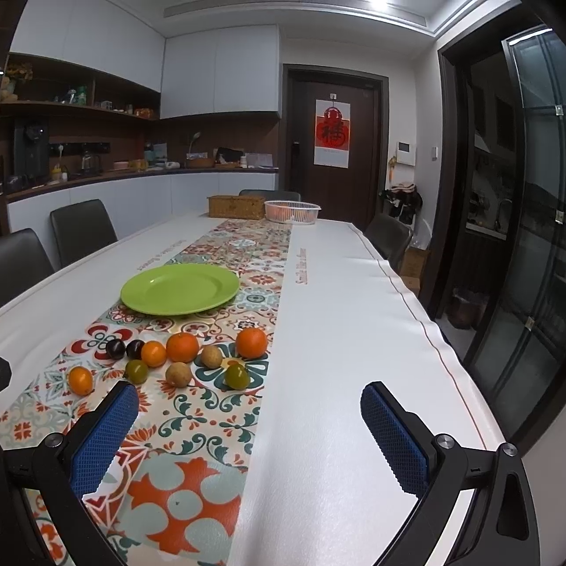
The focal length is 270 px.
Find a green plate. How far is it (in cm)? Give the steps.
Location: (179, 288)
Edge pixels: (120, 294), (239, 283)
Apparent size = sqrt((239 - 120)^2 + (294 - 283)^2) = 120 px
True size: about 21.7 cm
Depth = focal length * true size / apparent size = 270 * 21.7 / 120 = 48.8 cm
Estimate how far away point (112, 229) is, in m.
1.29
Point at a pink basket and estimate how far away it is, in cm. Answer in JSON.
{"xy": [279, 210], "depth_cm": 113.3}
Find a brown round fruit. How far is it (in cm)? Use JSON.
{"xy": [179, 375], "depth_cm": 27.3}
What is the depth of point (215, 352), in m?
0.31
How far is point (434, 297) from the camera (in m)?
1.79
